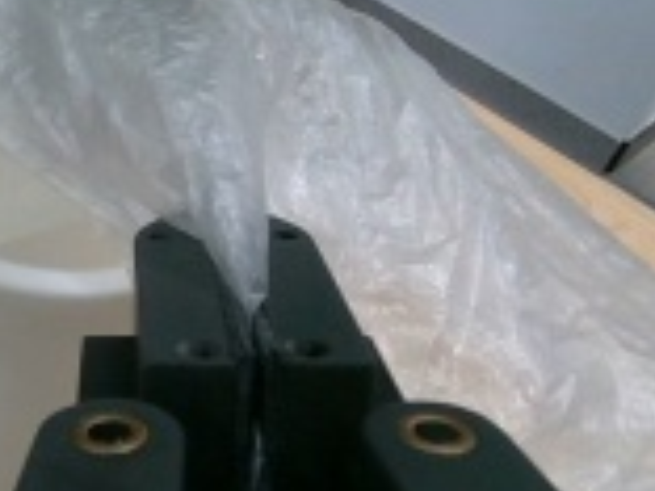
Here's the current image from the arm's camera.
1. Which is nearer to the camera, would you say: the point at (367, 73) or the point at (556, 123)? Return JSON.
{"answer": "point at (367, 73)"}
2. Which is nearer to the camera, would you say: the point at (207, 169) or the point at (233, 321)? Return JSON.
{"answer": "point at (233, 321)"}
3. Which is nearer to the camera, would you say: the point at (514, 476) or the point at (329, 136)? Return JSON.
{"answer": "point at (514, 476)"}
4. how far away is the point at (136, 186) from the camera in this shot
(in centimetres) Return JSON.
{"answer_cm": 11.6}
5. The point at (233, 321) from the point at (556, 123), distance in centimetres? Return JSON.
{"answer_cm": 192.6}
